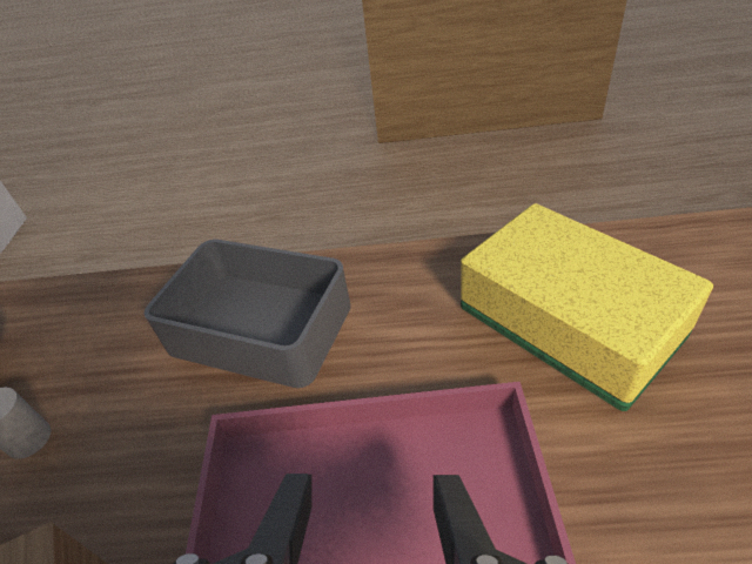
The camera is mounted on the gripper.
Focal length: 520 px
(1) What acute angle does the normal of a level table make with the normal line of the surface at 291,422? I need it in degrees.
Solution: 90
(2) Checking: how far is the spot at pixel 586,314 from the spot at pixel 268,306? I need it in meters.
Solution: 0.164
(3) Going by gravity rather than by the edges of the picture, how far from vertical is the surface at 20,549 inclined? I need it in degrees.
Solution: 90
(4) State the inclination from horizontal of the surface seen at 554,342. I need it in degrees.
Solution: 90
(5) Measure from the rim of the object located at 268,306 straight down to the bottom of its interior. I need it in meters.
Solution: 0.027
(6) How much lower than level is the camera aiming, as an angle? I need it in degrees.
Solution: 44
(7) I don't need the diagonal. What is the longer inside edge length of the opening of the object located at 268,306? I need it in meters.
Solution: 0.082
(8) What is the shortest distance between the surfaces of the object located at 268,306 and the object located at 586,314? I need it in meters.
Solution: 0.059
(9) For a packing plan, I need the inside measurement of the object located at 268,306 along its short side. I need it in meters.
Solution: 0.057
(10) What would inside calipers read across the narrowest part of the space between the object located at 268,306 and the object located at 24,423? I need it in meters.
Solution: 0.061
